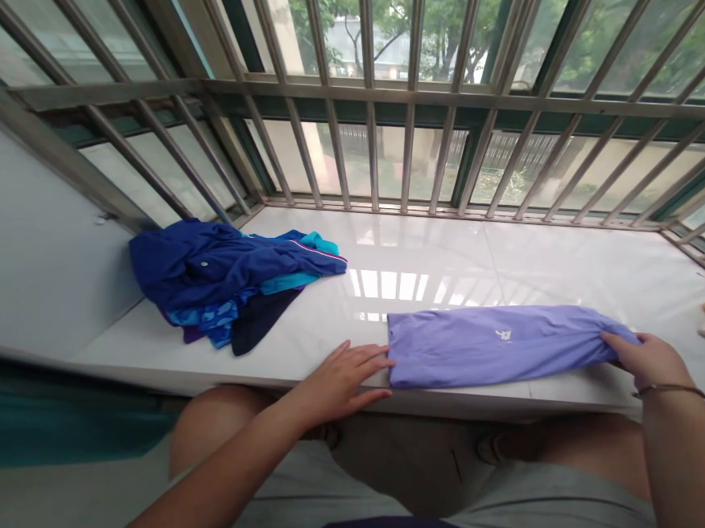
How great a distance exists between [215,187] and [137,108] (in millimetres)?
276

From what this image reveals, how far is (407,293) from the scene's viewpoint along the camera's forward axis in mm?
1387

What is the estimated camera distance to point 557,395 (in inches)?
15.02

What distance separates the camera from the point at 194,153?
0.71 meters

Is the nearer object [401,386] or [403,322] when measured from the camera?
[401,386]

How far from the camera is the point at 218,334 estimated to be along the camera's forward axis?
0.56 m

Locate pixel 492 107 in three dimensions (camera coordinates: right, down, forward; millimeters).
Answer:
(325, -486, 515)

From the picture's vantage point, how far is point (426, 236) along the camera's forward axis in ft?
3.11

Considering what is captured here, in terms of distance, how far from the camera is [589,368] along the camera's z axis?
388mm

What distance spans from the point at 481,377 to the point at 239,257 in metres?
0.54

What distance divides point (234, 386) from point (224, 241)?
0.41 metres

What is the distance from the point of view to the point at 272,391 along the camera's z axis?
591 millimetres

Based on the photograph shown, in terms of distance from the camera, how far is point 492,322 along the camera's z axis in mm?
485

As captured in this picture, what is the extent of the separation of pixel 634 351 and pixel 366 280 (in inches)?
45.02

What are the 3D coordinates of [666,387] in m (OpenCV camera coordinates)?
(0.397, 0.211, 0.245)

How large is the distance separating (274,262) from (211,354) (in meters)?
0.25

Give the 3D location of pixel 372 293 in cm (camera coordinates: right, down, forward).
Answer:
(13.2, 23.6, 151.8)

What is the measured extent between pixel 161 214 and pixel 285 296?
1.17 metres

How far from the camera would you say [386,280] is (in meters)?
1.35
